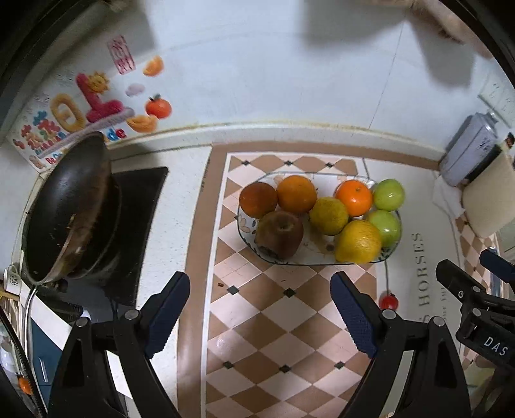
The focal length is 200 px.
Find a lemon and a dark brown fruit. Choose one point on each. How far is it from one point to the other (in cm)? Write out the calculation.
Lemon: pixel (328, 215), depth ≈ 25.8 cm
Dark brown fruit: pixel (279, 232), depth ≈ 24.6 cm
Gap in the image plane ≈ 7.2 cm
Depth gap = 25.8 - 24.6 = 1.2 cm
Total distance = √(gap in the image plane² + depth gap²) = √(7.2² + 1.2²) = 7.3 cm
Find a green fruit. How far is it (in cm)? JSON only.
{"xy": [388, 193], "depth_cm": 25.9}
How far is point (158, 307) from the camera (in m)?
0.08
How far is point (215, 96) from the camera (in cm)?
31.0
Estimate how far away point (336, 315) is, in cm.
25.3
